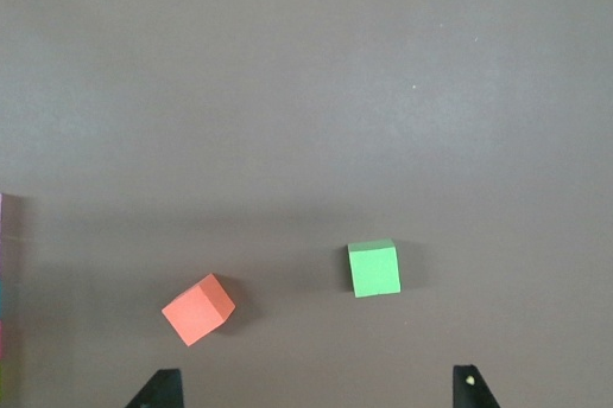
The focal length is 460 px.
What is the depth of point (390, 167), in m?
0.622
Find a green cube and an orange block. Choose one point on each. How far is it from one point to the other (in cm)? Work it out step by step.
Green cube: at (374, 268), depth ≈ 57.8 cm
Orange block: at (200, 310), depth ≈ 59.3 cm
Offset in the image plane ≈ 23.2 cm
Depth offset = 59.3 - 57.8 = 1.5 cm
Straight-line distance = √(offset in the image plane² + depth offset²) = √(23.2² + 1.5²) = 23.2 cm
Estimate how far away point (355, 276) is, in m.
0.580
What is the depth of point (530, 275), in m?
0.639
